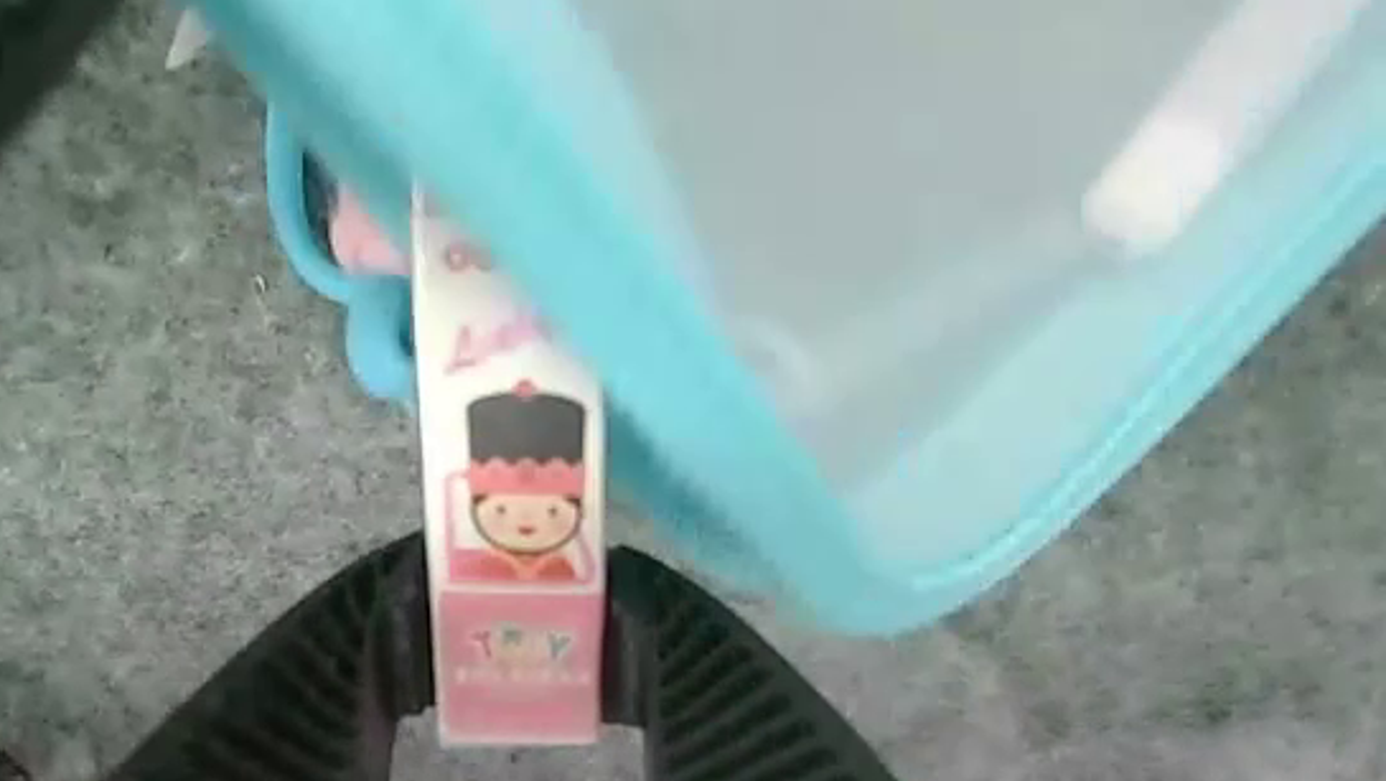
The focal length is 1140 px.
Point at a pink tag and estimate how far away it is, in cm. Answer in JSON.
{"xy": [512, 428], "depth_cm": 10.0}
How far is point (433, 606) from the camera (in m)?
0.11
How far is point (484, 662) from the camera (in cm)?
11.4
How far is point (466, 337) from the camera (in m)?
0.10
